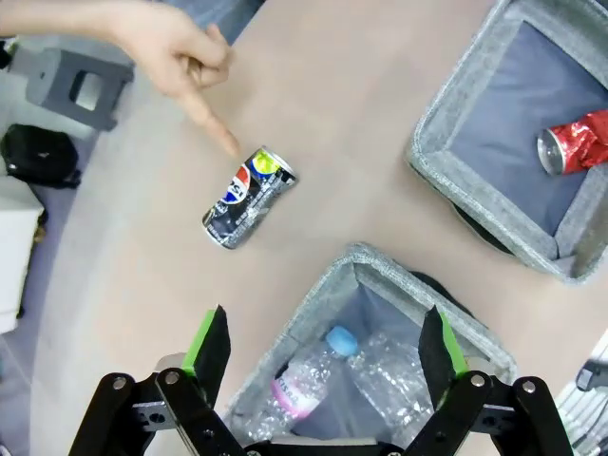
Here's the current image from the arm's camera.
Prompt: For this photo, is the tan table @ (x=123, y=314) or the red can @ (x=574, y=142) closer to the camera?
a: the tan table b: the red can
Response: b

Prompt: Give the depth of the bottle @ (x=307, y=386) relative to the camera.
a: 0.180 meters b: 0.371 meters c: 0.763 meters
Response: b

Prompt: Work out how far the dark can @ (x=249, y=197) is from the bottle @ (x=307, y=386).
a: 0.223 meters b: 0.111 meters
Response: a

